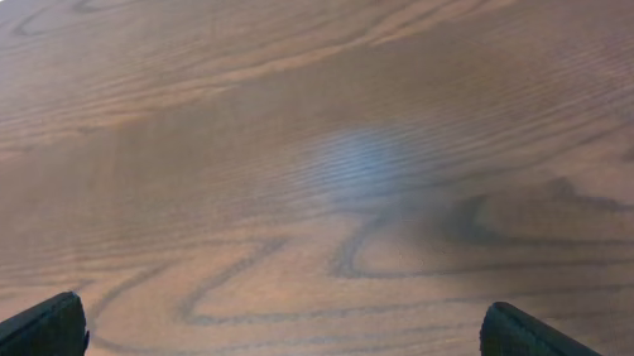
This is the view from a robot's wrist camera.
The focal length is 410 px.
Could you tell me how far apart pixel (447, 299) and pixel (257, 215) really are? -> 166 millimeters
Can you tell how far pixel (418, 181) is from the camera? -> 342 millimeters
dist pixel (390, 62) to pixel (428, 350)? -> 256 millimeters
